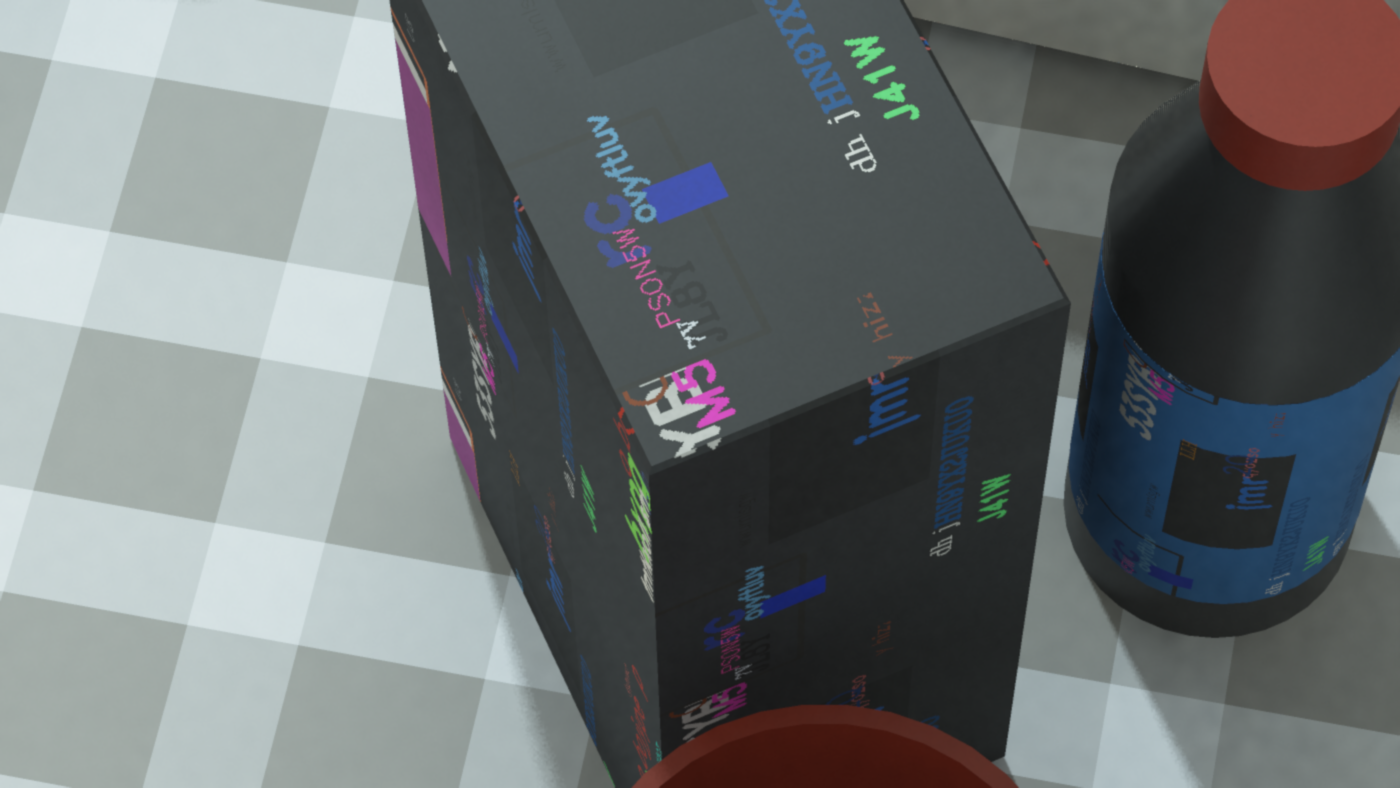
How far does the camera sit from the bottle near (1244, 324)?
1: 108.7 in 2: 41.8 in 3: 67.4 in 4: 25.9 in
4: 25.9 in
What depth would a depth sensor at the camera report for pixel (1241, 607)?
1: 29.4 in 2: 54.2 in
1: 29.4 in
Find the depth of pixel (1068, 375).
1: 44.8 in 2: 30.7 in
2: 30.7 in
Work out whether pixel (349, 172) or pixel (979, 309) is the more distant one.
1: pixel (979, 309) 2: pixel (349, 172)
2: pixel (349, 172)
